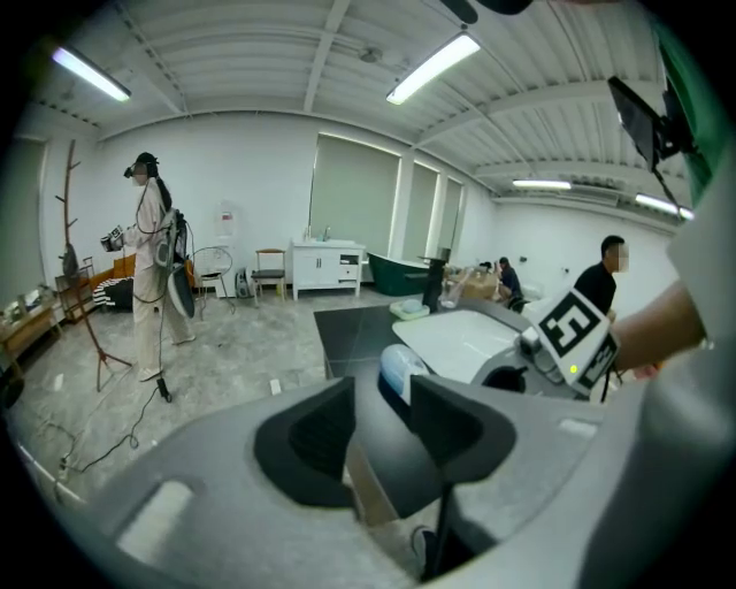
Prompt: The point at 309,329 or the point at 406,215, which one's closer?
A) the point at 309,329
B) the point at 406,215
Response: A

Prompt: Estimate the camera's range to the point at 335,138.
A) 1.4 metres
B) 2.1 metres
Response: B

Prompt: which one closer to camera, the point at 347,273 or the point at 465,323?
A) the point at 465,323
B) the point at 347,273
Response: A

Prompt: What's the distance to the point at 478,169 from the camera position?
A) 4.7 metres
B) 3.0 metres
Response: B

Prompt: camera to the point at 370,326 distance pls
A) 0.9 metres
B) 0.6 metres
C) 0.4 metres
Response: C

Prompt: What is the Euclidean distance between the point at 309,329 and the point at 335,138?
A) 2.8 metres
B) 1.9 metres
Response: A

